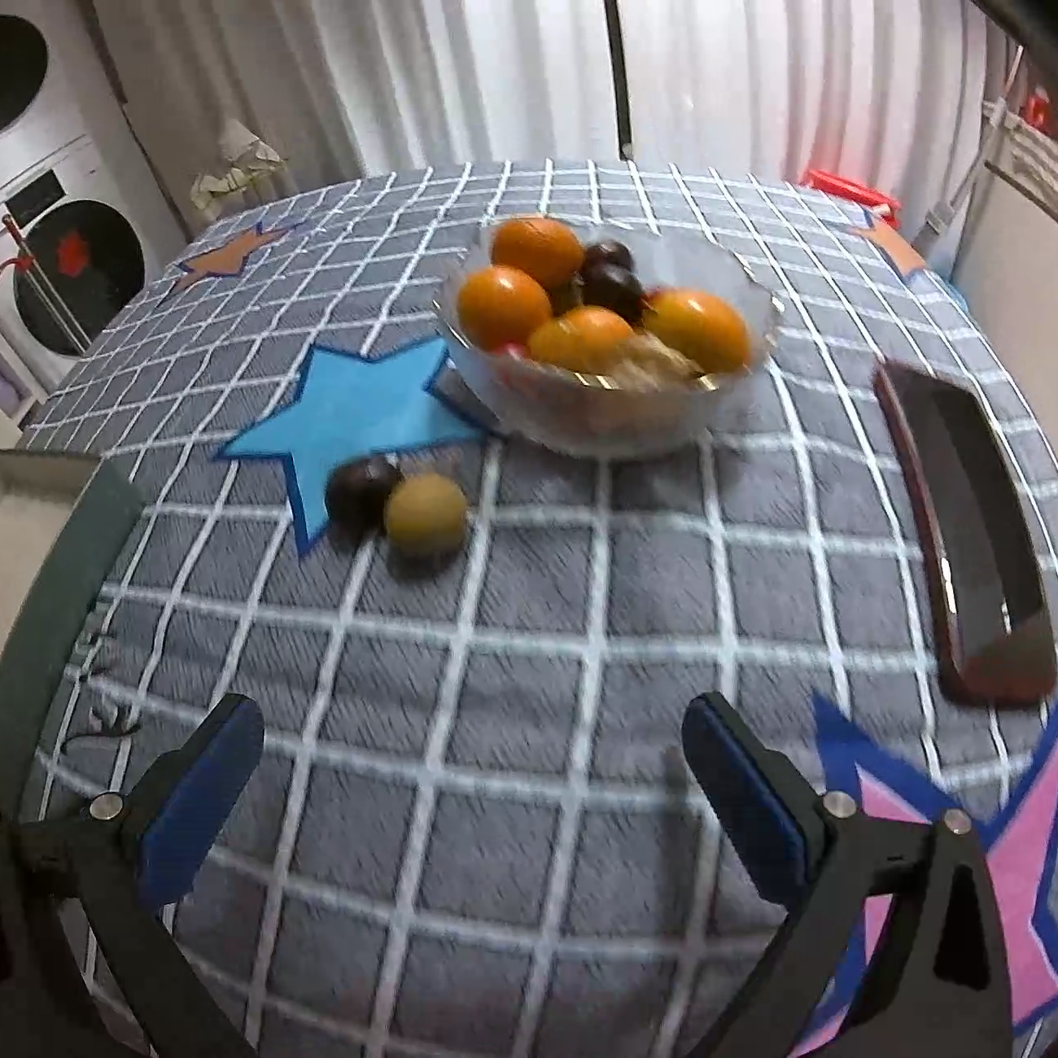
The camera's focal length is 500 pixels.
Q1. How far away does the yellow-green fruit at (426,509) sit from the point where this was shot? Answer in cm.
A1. 15.0 cm

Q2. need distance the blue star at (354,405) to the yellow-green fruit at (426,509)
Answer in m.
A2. 0.090 m

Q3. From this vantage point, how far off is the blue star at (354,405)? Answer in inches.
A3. 8.3 in

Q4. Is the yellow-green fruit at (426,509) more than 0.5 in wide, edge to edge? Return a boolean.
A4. True

